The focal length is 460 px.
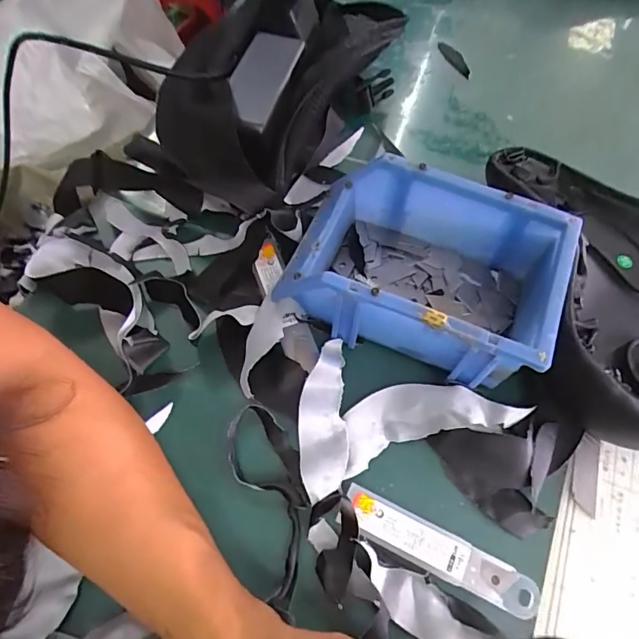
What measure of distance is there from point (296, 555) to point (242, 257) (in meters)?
0.220

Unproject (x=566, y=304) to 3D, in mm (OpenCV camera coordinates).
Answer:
(150, -9, 279)

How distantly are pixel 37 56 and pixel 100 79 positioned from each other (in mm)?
145

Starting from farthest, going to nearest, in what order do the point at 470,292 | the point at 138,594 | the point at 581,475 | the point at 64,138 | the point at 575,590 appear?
the point at 64,138, the point at 470,292, the point at 581,475, the point at 575,590, the point at 138,594

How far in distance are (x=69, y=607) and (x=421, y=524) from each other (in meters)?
0.209

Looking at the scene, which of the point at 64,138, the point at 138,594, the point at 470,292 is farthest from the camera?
the point at 64,138

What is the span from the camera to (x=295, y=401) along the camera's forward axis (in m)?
0.320

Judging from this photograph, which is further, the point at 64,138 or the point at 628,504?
the point at 64,138

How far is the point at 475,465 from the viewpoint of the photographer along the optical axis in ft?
0.990

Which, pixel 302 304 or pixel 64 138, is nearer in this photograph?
pixel 302 304

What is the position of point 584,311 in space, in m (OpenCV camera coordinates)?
(0.169, -0.005, 0.293)

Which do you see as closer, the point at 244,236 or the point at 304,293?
the point at 304,293

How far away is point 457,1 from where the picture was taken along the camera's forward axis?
55.9 centimetres

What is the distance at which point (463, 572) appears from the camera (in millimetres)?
269

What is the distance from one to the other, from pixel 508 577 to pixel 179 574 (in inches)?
7.50

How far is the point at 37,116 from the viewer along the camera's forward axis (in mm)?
878

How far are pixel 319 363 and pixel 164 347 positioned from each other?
118 millimetres

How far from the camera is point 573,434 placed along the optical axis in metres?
0.317

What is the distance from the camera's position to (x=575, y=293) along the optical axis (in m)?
0.297

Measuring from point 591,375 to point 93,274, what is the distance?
336 mm

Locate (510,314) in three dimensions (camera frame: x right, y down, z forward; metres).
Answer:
(0.148, -0.004, 0.356)

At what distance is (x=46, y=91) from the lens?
0.863 metres

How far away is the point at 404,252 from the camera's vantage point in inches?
14.67
